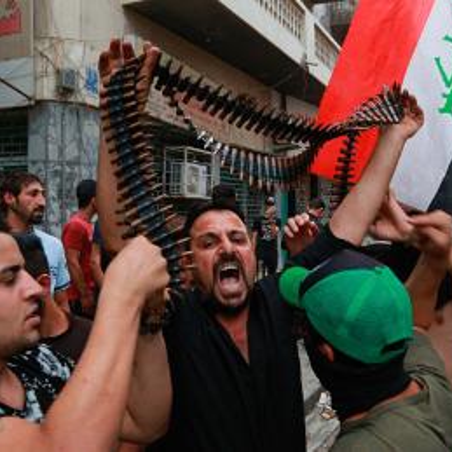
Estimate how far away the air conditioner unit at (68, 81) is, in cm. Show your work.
Edge pixels: (67, 68), (67, 94)
Actual size ≈ 35.3 cm
Size in the image = 94 - 68 = 26 px
Focal length ≈ 590 px
Distance = focal length × actual size / size in the image = 590 × 35.3 / 26 = 801.0 cm
